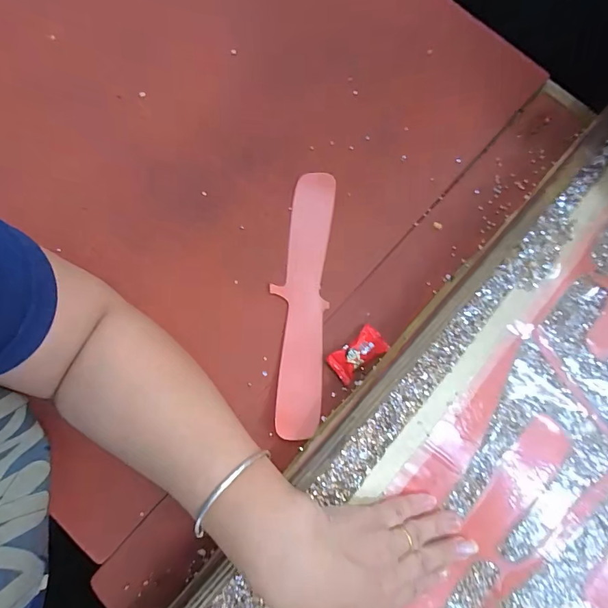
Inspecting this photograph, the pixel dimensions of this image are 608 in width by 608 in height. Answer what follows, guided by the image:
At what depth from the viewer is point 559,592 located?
293 millimetres

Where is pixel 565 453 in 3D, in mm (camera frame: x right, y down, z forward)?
(208, 119, 316)

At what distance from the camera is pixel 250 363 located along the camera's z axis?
1.096ft

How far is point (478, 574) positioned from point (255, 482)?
0.651 ft

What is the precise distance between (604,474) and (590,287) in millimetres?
150

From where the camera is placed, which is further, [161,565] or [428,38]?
[428,38]

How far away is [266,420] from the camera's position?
0.319 meters

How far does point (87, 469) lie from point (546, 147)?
1.671 feet

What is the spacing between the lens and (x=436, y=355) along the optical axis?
1.019ft

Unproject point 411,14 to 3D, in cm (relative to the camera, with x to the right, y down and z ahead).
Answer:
(11.2, -30.2, 41.3)

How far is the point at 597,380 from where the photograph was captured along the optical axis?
32.5 cm

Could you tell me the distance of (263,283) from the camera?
343mm

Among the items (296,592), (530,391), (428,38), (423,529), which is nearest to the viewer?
(296,592)

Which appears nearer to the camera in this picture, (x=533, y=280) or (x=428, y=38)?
(x=533, y=280)

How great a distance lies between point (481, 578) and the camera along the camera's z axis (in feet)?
0.977

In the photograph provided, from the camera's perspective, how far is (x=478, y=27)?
0.393m

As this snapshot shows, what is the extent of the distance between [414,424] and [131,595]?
9.83 inches

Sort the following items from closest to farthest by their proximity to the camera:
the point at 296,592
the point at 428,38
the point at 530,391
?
the point at 296,592
the point at 530,391
the point at 428,38

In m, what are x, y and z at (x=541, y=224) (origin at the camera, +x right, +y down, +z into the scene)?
(0.199, -0.067, 0.332)

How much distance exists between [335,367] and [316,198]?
0.152m

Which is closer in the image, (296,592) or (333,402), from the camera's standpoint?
(296,592)

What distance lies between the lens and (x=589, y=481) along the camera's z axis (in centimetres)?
31.1

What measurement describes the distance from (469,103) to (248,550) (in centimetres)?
40.6
